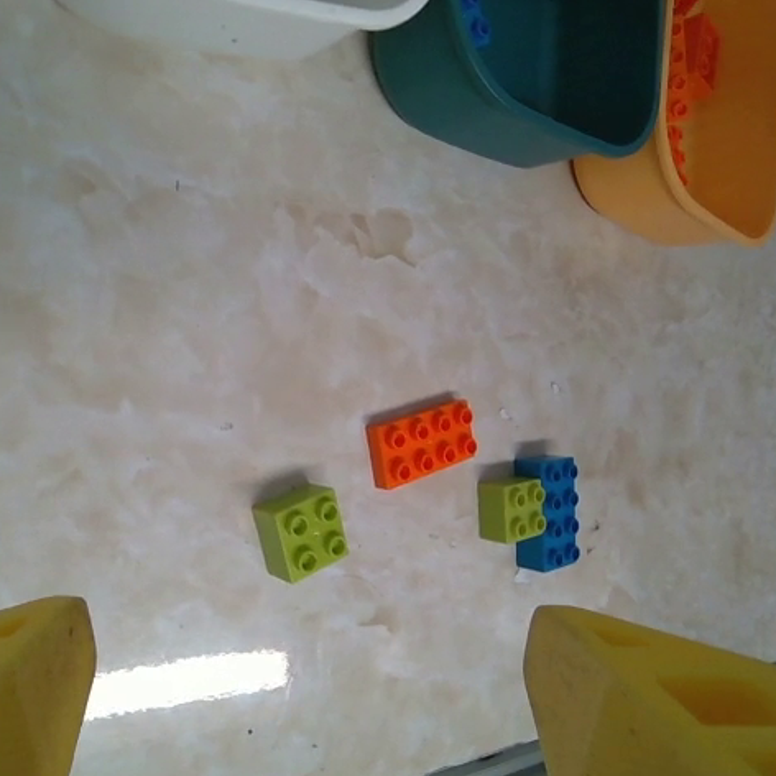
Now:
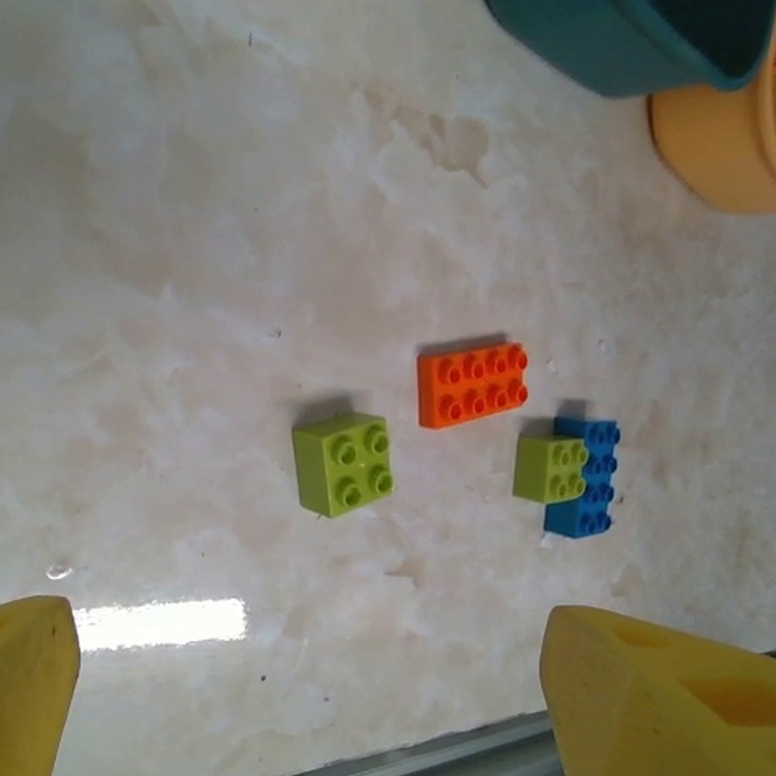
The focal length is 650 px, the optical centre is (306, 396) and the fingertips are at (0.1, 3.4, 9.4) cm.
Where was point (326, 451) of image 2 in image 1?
[279, 525]
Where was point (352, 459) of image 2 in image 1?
[304, 529]
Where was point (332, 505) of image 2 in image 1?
[292, 572]
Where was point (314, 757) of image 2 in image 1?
out of view
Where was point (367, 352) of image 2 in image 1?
[316, 429]
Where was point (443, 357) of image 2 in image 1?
[388, 424]
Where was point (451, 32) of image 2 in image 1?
[363, 140]
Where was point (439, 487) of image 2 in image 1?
[403, 540]
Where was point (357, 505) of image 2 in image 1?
[315, 569]
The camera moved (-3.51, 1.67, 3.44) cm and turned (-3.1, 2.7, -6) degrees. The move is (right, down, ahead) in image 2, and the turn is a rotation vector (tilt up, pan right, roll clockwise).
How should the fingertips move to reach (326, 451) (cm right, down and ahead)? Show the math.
Same point in image 1: (279, 525)
Lens distortion: small
Without the rotation = (279, 525) rotated by (3.1, -2.7, 6) degrees = (237, 484)
Parallax in x = 237 − 326 = -89 px
Pixels from centre = 237 − 306 = -69 px
Depth = (focal length × move right − pixels from centre × move ahead) / parallax = (650 × (-3.51) − (-69) × 3.44) / (-89) = (-2281.5 − (-237.36)) / (-89) = -2044.14 / (-89) = 23.0 cm
Right of the camera = (x − centre x) × depth / focal length = (326 − 306) × 23.0 / 650 = 0.7 cm
Down from the camera = (y − centre y) × depth / focal length = (451 − 396) × 23.0 / 650 = 1.9 cm
From the fingertips = (right, down, depth) − fingertips = (0.7, 1.9, 23.0) − (0.1, 3.4, 9.4) = (0.6, -1.5, 13.6) cm
Is that point where the fingertips would close? no
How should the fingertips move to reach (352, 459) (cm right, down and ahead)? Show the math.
Same point in image 1: (304, 529)
Lens distortion: small
Without the rotation = (304, 529) rotated by (3.1, -2.7, 6) degrees = (262, 490)
Parallax in x = 262 − 352 = -90 px
Pixels from centre = 262 − 306 = -44 px
Depth = (focal length × move right − pixels from centre × move ahead) / parallax = (650 × (-3.51) − (-44) × 3.44) / (-90) = (-2281.5 − (-151.36)) / (-90) = -2130.14 / (-90) = 23.7 cm
Right of the camera = (x − centre x) × depth / focal length = (352 − 306) × 23.7 / 650 = 1.7 cm
Down from the camera = (y − centre y) × depth / focal length = (459 − 396) × 23.7 / 650 = 2.3 cm
From the fingertips = (right, down, depth) − fingertips = (1.7, 2.3, 23.7) − (0.1, 3.4, 9.4) = (1.6, -1.1, 14.3) cm
Is that point where the fingertips would close? no
